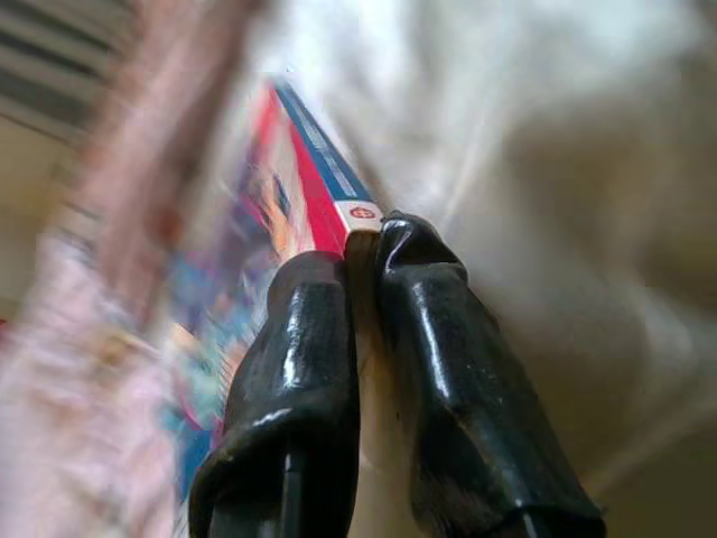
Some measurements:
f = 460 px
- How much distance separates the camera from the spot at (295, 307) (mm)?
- 67 mm.
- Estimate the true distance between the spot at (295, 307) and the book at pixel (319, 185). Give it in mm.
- 68 mm.
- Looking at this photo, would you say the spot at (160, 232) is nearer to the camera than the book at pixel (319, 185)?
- No.
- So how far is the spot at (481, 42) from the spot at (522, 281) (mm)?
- 102 mm.
